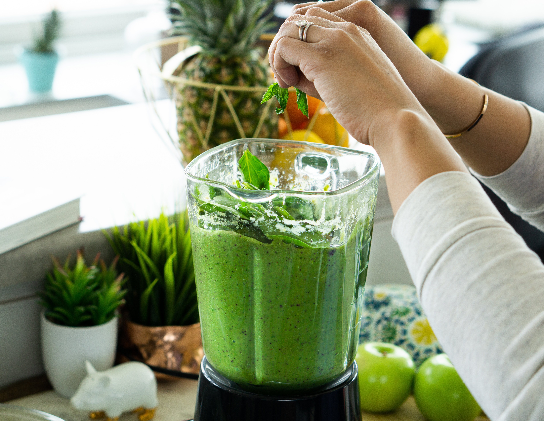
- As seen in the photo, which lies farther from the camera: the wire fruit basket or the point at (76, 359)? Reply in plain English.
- The wire fruit basket lies farther out.
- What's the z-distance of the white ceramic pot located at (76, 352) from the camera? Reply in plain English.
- Estimated at 89.7 centimeters.
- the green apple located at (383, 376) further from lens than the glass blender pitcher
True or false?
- true
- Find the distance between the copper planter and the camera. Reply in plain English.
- Maybe 92.9 centimeters.
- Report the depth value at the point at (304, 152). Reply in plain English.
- Approximately 75.3 centimeters.
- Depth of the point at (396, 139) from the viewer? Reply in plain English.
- 63.8 centimeters or so.
